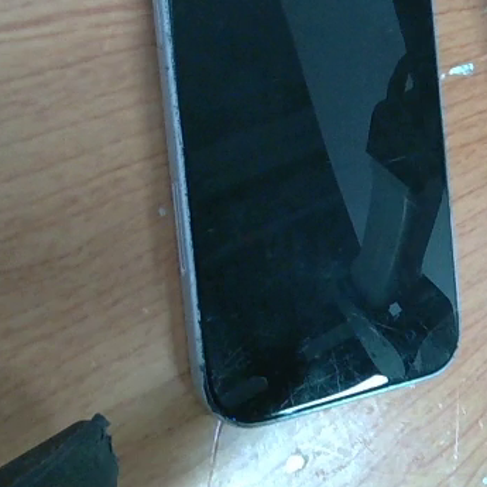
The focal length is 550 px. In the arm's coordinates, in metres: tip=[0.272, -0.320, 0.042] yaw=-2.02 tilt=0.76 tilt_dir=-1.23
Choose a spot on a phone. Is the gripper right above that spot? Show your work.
Phone: pixel (295, 38)
Where the gripper would land: (262, 426)
Error right in the picture ≈ 0.006 m
Error up in the picture ≈ 0.085 m
Picture right, in the arm's axes = (cos(yaw), sin(yaw)) = (cos(-2.02), sin(-2.02)) = (-0.434, -0.901)
Picture up, in the arm's axes = (-sin(yaw), cos(yaw)) = (0.901, -0.434)
Move = error right × picture right + error up × picture up = 0.006 × (-0.434, -0.901) + 0.085 × (0.901, -0.434) = (0.074, -0.042) m
Target = tip + move = (0.272, -0.320) + (0.074, -0.042) = (0.346, -0.362) m
Length of the move = √(0.074² + (-0.042)²) = 0.085 m
Lined up (within 0.02 m)? 0.085 ≥ 0.02, so no
